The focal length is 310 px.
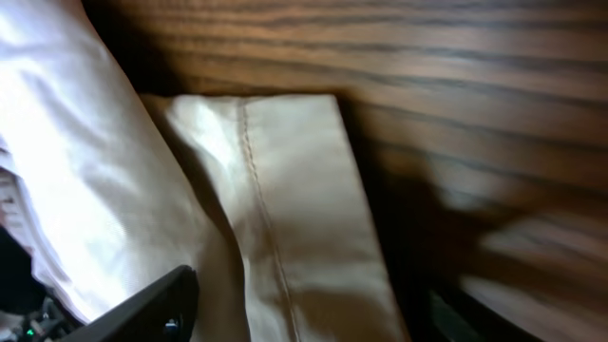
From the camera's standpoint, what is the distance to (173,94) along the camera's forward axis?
145 mm

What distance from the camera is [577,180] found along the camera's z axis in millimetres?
72

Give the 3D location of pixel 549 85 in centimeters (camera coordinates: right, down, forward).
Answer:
(5.5, -1.9, 6.8)

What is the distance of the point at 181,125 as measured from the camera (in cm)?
12.5

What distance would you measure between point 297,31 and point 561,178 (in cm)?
8.2

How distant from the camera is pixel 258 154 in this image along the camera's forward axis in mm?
100

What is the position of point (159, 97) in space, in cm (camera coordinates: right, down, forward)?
(-6.3, -3.2, 13.7)

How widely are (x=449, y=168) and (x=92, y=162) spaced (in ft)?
0.409

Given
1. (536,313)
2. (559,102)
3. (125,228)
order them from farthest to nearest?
(125,228), (536,313), (559,102)

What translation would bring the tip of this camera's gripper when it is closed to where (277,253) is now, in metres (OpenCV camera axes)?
(-0.007, -0.009, 0.000)

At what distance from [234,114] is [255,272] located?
5.2 centimetres

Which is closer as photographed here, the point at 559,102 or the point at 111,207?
the point at 559,102

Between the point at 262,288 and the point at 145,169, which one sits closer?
the point at 262,288

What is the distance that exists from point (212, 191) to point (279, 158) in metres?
0.039

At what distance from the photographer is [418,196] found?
96 millimetres

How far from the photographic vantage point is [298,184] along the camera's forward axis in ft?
0.311

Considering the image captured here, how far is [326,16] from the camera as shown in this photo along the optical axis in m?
0.090

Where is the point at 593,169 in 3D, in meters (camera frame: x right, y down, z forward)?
(0.066, 0.000, 0.069)

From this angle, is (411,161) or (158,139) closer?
(411,161)

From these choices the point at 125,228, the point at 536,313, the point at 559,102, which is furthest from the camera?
the point at 125,228

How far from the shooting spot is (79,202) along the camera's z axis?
118 mm

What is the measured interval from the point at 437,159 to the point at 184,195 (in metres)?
0.090

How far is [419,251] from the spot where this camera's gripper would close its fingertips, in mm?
42

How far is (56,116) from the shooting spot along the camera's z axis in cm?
11.7

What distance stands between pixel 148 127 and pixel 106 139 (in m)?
0.016

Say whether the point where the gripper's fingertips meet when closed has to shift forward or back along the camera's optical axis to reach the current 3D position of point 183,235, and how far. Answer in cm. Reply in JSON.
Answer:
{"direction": "forward", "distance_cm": 1.9}

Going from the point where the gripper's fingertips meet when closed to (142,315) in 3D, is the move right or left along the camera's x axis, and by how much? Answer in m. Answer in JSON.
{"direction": "left", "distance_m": 0.033}
